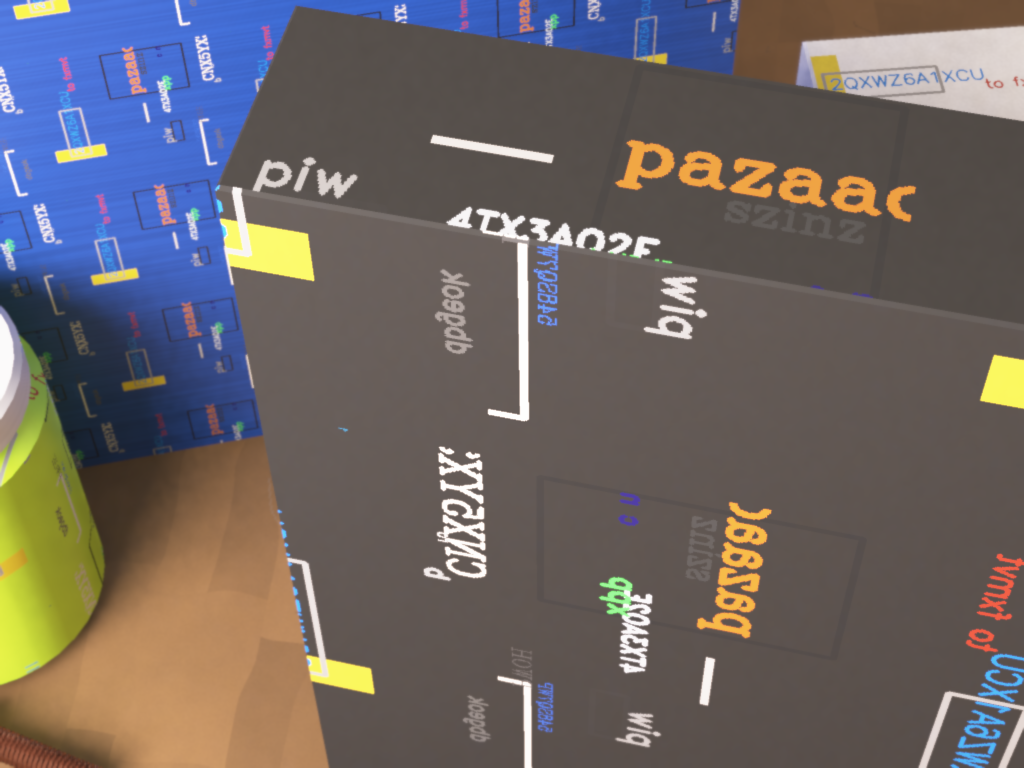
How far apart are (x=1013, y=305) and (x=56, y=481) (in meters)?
0.311

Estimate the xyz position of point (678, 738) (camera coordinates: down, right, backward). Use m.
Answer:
(0.092, 0.043, -0.508)

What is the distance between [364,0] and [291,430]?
141 millimetres

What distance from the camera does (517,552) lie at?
1.485 feet

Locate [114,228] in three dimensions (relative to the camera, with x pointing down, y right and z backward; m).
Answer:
(-0.045, -0.115, -0.568)

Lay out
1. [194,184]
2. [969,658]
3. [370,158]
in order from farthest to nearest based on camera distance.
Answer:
[194,184], [969,658], [370,158]

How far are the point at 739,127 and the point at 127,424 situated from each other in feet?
1.047

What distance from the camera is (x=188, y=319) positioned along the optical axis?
607 mm

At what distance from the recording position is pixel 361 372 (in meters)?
0.410

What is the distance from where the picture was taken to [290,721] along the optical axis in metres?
0.601

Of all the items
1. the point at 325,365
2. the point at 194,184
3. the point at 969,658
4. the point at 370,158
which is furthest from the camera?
the point at 194,184

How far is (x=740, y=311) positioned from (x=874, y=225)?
30 millimetres

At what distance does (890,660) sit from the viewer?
1.482ft

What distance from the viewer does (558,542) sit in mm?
445

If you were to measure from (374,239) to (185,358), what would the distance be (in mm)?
261

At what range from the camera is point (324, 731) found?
0.555 meters

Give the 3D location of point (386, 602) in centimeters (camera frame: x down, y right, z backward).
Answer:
(5.4, -3.1, -48.6)

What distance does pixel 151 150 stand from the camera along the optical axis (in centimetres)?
54.7

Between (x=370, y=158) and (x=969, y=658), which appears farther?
(x=969, y=658)

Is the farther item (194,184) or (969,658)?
(194,184)

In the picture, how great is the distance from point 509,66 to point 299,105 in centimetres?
4.2

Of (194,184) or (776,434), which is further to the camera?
(194,184)

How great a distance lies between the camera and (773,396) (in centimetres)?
38.3
